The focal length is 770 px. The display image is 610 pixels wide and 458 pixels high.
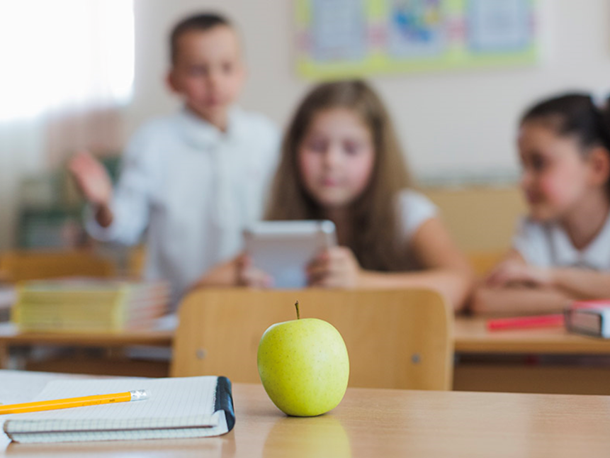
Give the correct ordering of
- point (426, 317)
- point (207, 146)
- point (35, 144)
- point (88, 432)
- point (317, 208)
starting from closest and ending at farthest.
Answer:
point (88, 432) < point (426, 317) < point (317, 208) < point (207, 146) < point (35, 144)

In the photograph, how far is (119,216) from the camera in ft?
7.43

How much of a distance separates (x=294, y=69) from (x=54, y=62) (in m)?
1.44

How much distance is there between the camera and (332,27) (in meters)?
3.40

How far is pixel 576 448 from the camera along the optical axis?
1.77 feet

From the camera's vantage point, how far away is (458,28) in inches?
126

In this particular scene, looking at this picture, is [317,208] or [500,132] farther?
[500,132]

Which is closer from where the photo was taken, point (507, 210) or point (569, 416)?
point (569, 416)

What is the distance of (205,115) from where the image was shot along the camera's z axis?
2.46 m

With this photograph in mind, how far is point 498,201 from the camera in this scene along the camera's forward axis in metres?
3.02

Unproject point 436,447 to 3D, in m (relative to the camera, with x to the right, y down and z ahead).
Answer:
(0.10, 0.16, 0.55)

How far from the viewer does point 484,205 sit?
9.97 ft

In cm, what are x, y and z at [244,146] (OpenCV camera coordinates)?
(-20, -27, 254)

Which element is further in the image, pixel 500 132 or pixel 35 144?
pixel 35 144

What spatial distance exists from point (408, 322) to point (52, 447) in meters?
0.59

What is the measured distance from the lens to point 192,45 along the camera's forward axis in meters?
2.32

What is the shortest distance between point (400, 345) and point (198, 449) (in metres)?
0.55

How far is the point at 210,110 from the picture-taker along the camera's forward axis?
2417 millimetres

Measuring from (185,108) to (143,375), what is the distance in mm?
1060

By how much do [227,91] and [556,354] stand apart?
1258 mm

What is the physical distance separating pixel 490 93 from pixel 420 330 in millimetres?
2329

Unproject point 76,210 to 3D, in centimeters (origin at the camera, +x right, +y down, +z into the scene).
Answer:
(-119, -10, 404)

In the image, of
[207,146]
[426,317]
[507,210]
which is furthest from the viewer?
[507,210]
